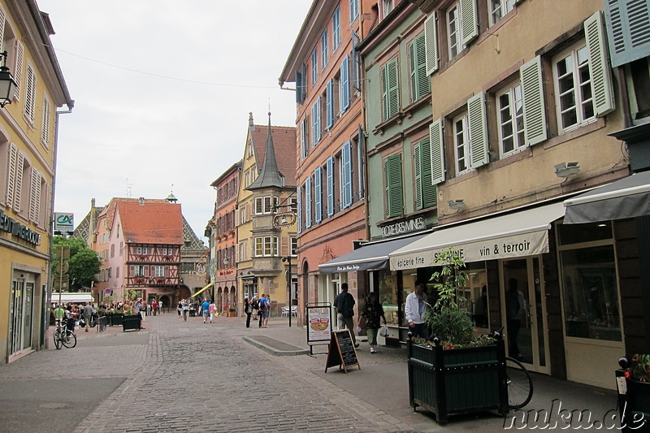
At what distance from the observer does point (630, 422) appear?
4754 millimetres

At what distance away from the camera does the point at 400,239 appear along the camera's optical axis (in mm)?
15820

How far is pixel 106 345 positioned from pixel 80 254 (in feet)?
202

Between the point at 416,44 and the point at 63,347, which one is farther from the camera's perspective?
the point at 63,347

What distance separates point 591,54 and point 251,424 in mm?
7185

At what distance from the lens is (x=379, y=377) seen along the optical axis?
36.7ft

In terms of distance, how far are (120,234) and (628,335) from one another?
74.3 metres

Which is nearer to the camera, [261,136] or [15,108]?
[15,108]

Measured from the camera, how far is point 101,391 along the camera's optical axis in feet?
35.0

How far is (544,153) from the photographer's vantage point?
1001cm

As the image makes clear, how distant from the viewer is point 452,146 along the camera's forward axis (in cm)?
1339

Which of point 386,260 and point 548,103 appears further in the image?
point 386,260

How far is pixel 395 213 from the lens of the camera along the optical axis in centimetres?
1659

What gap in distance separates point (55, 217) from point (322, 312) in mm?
11608

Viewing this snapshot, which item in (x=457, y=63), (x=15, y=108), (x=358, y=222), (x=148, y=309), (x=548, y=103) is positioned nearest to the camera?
(x=548, y=103)

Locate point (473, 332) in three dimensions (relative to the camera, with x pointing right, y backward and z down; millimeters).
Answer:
(1933, -7637, 1515)

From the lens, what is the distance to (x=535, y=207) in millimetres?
10008

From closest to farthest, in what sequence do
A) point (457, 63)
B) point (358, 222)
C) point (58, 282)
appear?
point (457, 63)
point (358, 222)
point (58, 282)

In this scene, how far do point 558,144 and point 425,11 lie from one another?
19.9 feet

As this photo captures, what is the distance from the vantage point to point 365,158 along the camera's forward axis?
62.0 feet

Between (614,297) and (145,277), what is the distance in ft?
225

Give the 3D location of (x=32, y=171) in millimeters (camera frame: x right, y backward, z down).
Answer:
(-8922, -17844, -1386)

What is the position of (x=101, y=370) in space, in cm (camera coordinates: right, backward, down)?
(-535, -1401, 367)
